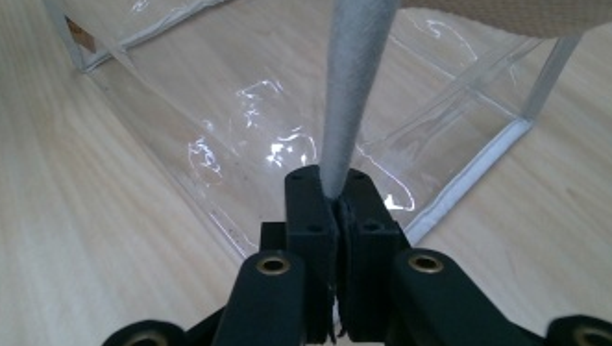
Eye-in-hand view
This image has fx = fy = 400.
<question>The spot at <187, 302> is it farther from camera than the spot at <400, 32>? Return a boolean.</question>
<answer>False</answer>
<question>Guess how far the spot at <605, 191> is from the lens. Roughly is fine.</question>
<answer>24 centimetres</answer>
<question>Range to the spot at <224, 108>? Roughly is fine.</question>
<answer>26 centimetres</answer>
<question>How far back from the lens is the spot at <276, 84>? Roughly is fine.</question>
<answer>28 centimetres</answer>
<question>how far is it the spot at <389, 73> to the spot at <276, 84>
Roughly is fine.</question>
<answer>8 centimetres</answer>
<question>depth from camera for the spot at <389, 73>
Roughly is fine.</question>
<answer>29 centimetres</answer>
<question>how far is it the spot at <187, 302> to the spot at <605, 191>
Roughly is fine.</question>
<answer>24 centimetres</answer>
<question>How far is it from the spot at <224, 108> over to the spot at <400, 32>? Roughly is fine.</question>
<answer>16 centimetres</answer>
